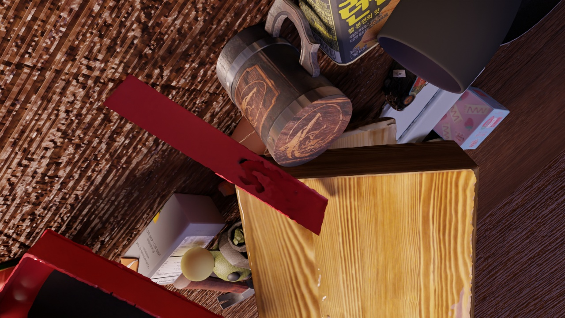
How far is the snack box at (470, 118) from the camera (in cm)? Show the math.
Edges: (484, 91), (443, 139)
True size ≈ 11.6 cm
Apparent size = √((484 − 443)² + (139 − 91)²) = 63 px
Focal length ≈ 410 px
Distance = focal length × true size / apparent size = 410 × 11.6 / 63 = 75.5 cm
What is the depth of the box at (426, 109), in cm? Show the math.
Edges: (396, 126), (462, 93)
True size ≈ 12.2 cm
Apparent size = √((462 − 396)² + (126 − 93)²) = 74 px
Distance = focal length × true size / apparent size = 410 × 12.2 / 74 = 67.6 cm
